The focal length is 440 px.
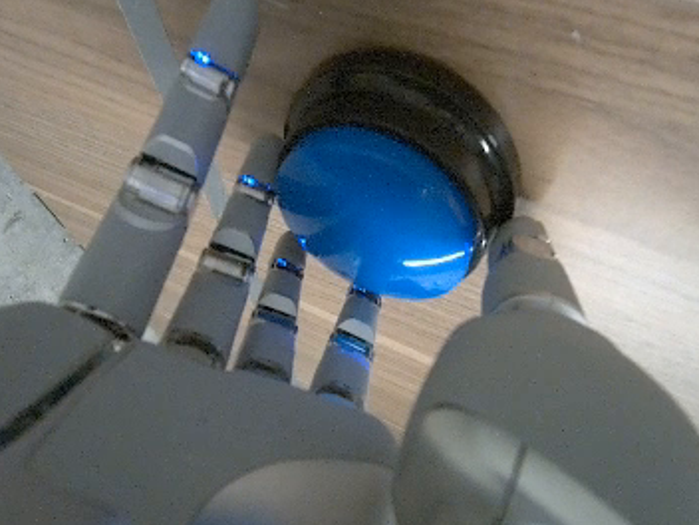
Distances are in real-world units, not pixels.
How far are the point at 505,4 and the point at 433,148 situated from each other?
0.117 ft

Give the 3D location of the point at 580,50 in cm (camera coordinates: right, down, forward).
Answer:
(5.7, -4.8, 11.1)

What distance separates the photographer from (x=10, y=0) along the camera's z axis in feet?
0.629

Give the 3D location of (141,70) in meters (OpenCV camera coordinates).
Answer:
(-0.090, -0.076, 0.190)

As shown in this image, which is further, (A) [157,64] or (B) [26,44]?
(B) [26,44]

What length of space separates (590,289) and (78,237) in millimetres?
423

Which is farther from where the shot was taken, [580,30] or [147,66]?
[147,66]

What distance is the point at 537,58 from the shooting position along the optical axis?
11.6cm

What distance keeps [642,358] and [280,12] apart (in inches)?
7.50

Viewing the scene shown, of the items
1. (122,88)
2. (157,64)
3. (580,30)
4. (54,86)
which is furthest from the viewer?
(54,86)

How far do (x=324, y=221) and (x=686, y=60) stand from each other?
101 mm

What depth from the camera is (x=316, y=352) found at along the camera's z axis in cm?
36.4

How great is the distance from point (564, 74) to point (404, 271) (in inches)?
2.69

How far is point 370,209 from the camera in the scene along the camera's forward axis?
0.451ft

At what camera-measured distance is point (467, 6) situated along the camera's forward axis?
114mm

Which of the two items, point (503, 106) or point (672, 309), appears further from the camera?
point (672, 309)

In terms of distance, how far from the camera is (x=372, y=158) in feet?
0.422

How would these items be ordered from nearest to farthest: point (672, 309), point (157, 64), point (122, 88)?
point (672, 309) < point (157, 64) < point (122, 88)

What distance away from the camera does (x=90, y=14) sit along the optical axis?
0.580ft

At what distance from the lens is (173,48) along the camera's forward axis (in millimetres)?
171

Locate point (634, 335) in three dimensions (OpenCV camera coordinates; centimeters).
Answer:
(11.6, 2.7, 18.0)

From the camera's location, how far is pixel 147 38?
173 millimetres

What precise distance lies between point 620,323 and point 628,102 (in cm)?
9.5
